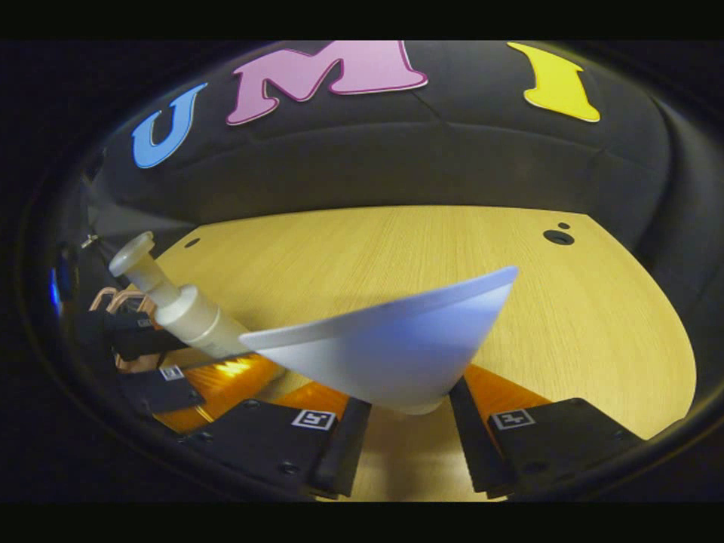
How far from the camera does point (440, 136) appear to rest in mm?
328

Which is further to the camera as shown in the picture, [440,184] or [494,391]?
[440,184]

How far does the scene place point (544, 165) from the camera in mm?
296

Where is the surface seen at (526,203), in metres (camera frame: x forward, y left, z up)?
(0.403, -0.366, 0.195)

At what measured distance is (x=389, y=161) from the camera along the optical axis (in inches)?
16.00

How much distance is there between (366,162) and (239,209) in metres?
0.411

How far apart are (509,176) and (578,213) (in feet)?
0.832

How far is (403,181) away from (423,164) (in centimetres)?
6.4

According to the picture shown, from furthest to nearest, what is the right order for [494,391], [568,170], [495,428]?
[568,170] > [494,391] > [495,428]

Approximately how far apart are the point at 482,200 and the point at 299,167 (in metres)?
0.420

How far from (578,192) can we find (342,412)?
62.2 cm

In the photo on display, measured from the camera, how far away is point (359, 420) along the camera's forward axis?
77mm

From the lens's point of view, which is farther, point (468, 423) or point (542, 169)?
point (542, 169)

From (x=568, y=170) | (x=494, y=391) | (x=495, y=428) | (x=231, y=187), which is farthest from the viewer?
(x=231, y=187)

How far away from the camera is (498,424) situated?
5.1cm

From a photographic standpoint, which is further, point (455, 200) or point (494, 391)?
point (455, 200)

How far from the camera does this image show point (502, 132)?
10.80 inches

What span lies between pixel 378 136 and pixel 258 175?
30.7 cm

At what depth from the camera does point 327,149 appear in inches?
15.65

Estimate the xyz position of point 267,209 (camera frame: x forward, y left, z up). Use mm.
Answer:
(573, 274, 199)

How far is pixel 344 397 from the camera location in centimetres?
9.8

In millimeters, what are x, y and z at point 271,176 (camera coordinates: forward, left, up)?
(467, 233, 262)

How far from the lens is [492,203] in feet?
1.432
